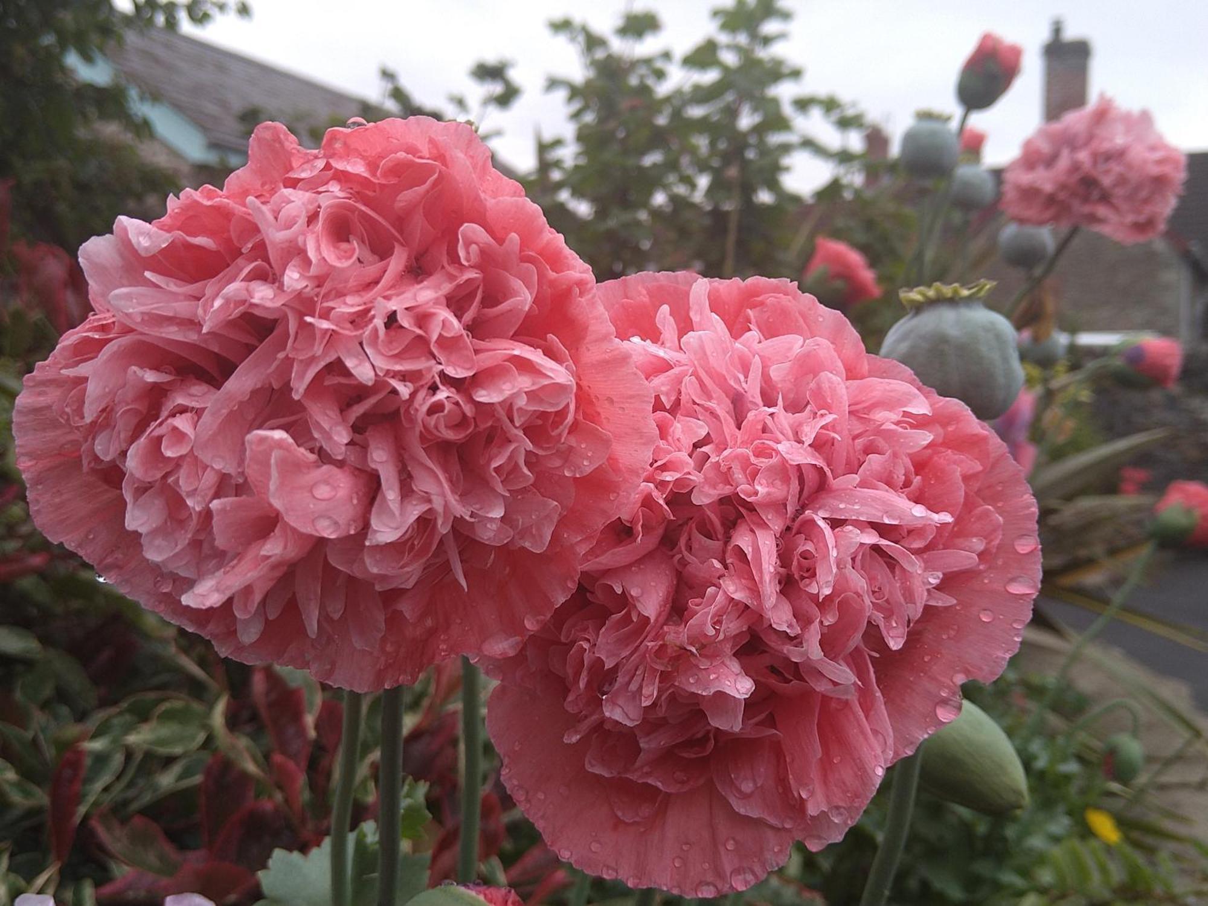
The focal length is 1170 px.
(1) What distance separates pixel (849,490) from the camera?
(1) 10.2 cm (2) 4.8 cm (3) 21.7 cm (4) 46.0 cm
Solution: 3
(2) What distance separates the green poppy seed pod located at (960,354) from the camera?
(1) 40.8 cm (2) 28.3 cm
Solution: 2
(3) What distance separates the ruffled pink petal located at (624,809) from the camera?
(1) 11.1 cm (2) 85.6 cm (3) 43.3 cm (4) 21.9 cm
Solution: 4
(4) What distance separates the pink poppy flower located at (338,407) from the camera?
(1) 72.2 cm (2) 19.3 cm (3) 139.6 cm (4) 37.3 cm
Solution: 2
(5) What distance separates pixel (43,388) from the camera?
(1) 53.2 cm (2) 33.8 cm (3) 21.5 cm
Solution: 3
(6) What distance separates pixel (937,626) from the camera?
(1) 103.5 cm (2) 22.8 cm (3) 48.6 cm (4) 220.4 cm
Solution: 2
